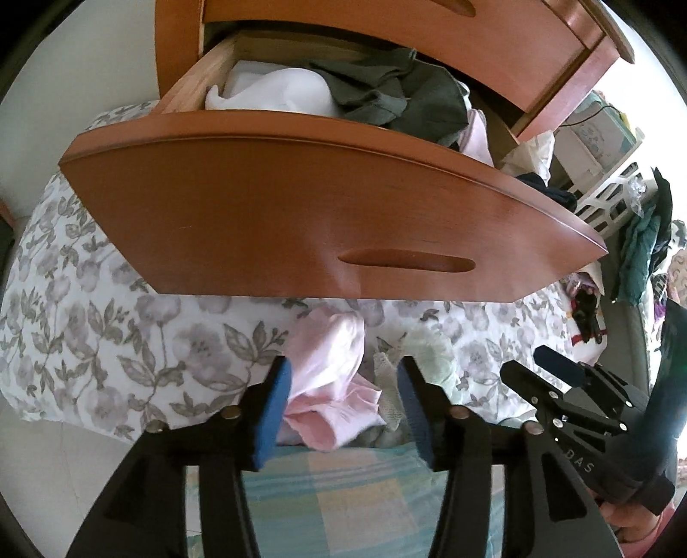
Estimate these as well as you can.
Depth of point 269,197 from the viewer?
9.7 cm
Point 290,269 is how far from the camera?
15.9 cm
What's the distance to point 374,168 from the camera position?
8.7 cm
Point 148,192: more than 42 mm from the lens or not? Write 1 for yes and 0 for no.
1
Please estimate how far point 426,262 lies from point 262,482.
19.5 cm
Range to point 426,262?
16.3 cm
